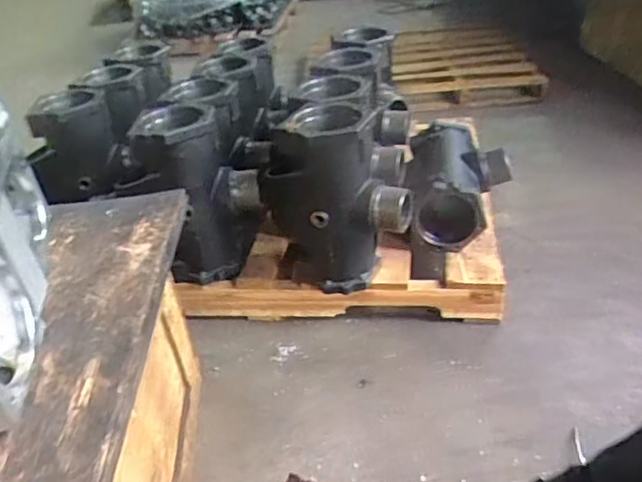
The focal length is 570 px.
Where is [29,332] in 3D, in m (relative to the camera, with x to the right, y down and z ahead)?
(-0.367, 0.115, 0.721)

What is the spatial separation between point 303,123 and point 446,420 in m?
0.69

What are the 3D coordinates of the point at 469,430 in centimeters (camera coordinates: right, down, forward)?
(30.0, 38.5, 116.3)

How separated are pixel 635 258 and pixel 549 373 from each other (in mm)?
512

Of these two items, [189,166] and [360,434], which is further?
[189,166]

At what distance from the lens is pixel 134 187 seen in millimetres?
1371

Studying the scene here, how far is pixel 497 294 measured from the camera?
4.354 ft

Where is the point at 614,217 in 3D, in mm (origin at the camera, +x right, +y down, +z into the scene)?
(884, -70, 1728)

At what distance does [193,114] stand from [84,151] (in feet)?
1.52

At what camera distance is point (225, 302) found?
1.49m

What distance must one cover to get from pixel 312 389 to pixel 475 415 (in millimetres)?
359

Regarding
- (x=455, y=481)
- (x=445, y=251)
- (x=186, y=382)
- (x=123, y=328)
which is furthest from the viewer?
(x=445, y=251)

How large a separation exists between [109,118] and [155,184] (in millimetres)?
455

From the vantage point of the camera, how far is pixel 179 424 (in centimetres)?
120.4

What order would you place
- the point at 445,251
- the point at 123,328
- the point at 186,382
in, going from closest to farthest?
the point at 123,328 → the point at 186,382 → the point at 445,251

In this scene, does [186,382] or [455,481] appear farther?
[186,382]

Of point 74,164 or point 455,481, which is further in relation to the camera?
point 74,164

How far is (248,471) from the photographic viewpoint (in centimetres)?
113.0

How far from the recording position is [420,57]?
2.62m

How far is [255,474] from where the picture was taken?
112.6cm

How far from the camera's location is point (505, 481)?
107.2 centimetres

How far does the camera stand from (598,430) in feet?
3.63

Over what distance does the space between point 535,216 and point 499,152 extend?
443mm
